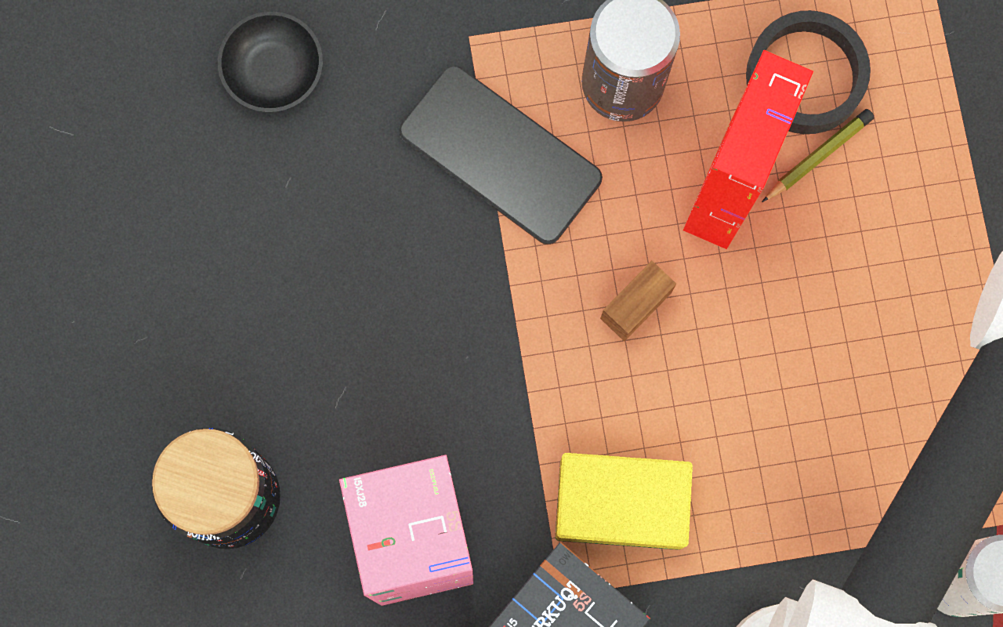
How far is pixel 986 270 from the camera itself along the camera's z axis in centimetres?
144.3

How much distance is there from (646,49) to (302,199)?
0.300m

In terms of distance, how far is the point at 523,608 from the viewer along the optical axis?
4.375 ft

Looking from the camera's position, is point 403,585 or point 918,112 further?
point 918,112

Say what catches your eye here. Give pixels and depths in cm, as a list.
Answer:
- jar [215, 488]: 127.6 cm

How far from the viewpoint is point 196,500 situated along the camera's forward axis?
1.275 meters

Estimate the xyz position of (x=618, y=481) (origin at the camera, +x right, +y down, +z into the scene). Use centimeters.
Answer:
(8.7, 12.5, 136.9)

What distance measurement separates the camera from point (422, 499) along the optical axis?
1187 millimetres

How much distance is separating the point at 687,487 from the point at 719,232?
7.72 inches

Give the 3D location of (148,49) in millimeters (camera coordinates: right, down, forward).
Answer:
(-282, -210, 1470)

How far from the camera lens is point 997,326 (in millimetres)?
1185

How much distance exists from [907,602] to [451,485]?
29.5 cm

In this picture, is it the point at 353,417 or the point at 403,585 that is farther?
the point at 353,417

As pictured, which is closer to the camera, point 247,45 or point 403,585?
point 403,585

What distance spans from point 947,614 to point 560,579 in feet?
0.979

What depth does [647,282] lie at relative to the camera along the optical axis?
140.0 cm

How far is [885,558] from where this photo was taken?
1137 millimetres

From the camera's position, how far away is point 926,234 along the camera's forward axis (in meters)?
1.447
